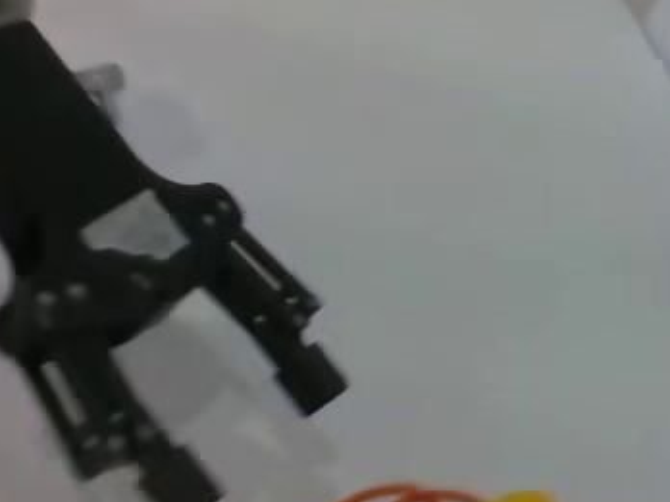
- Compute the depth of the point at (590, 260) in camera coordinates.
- 21.4 inches
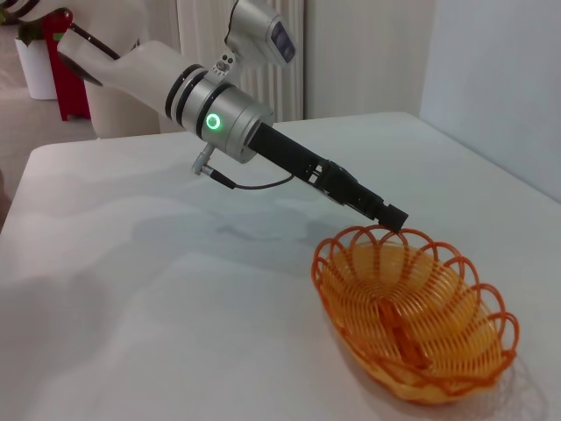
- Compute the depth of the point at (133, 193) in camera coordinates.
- 24.9 inches
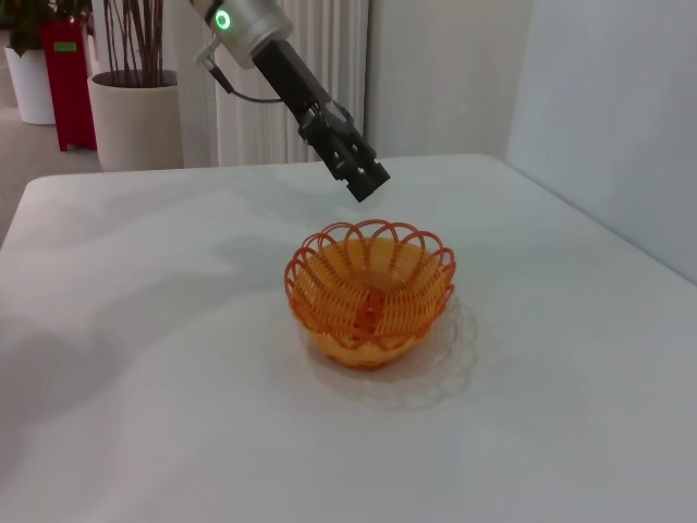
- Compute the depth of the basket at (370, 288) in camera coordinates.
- 20.1 inches
